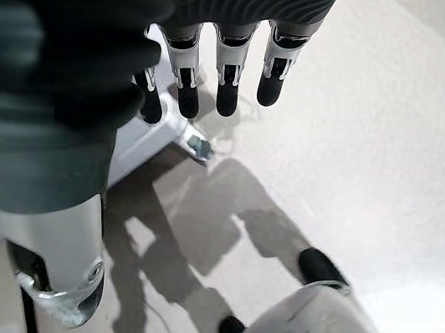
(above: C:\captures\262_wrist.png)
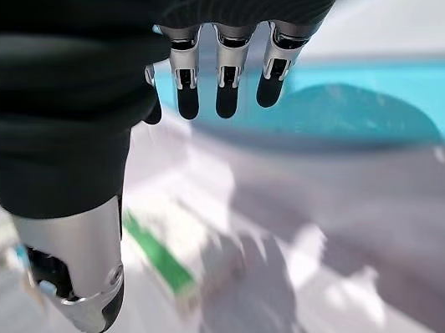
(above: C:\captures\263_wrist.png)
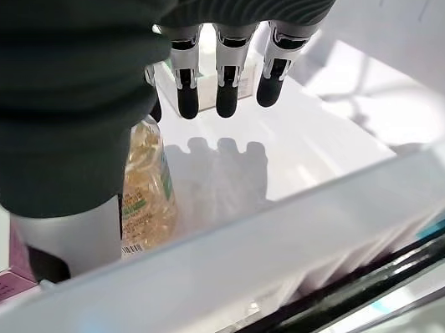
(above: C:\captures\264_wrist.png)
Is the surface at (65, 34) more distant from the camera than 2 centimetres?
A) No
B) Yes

B

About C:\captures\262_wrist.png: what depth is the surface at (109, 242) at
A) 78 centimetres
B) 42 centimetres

A

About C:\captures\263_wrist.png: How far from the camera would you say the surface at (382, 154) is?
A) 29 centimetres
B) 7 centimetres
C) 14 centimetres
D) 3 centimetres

C

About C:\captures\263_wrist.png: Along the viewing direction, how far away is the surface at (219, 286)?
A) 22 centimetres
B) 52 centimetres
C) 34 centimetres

A

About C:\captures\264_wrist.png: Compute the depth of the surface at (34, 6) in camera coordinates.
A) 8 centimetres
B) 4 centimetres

B

